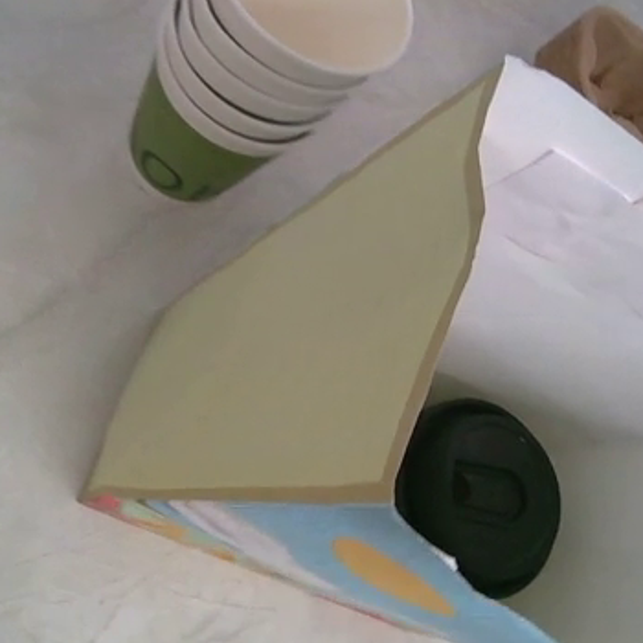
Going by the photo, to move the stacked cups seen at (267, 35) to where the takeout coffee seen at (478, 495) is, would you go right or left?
right
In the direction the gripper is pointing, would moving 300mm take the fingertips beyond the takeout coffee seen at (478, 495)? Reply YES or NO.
YES
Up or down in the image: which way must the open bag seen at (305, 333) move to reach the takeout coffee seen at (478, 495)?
down
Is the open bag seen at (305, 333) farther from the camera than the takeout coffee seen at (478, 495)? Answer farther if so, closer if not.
closer
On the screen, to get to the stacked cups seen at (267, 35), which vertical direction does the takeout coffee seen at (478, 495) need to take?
up
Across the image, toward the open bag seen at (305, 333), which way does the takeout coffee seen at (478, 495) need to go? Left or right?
left
